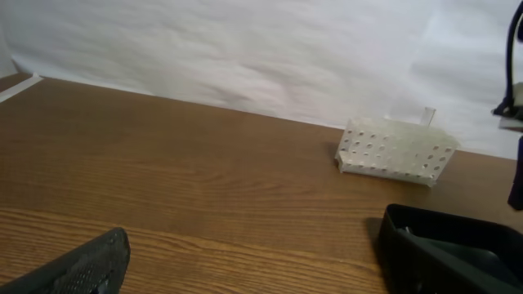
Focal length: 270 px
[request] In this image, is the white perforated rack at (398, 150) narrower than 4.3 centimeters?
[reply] Nope.
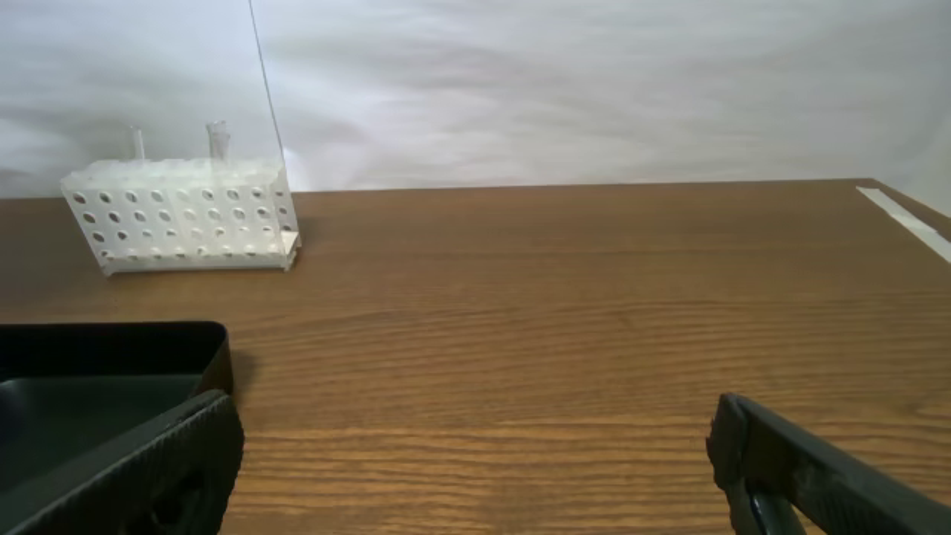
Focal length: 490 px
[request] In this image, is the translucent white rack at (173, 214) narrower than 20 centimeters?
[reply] Yep.
